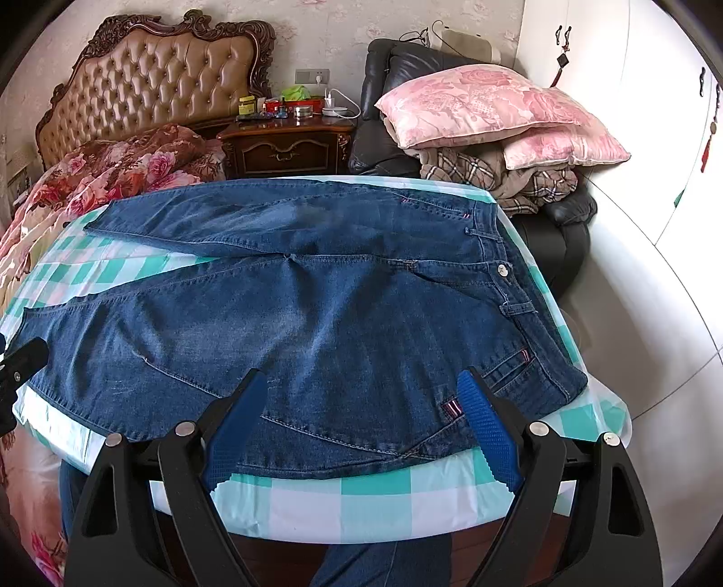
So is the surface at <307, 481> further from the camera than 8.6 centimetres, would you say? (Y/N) Y
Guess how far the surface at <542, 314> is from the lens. 30.2 centimetres
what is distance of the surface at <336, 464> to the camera 19.1 centimetres
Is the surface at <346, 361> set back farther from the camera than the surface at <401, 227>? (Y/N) N
